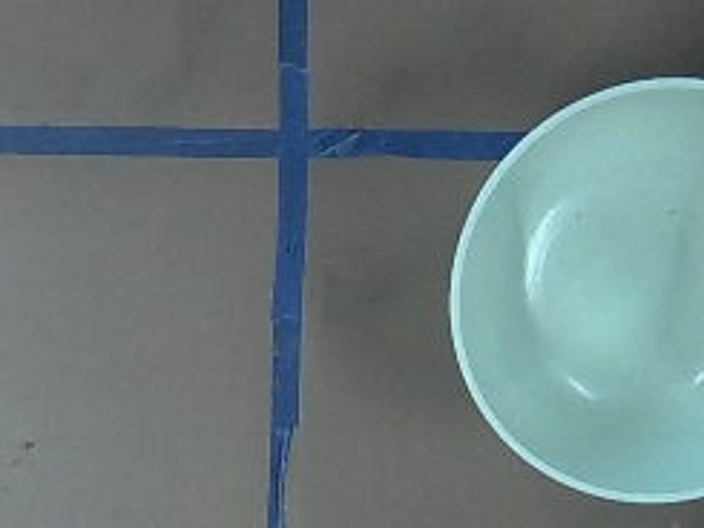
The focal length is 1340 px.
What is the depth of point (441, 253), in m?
0.474
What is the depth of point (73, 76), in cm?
46.1
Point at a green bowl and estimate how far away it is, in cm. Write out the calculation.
Position in the image: (665, 291)
Edge pixels: (663, 78), (663, 503)
Span in pixels = 503 - 78 = 425 px
True span ≈ 13.5 cm
Depth = focal length × true span / span in pixels = 1340 × 13.5 / 425 = 42.6 cm
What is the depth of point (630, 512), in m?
0.492
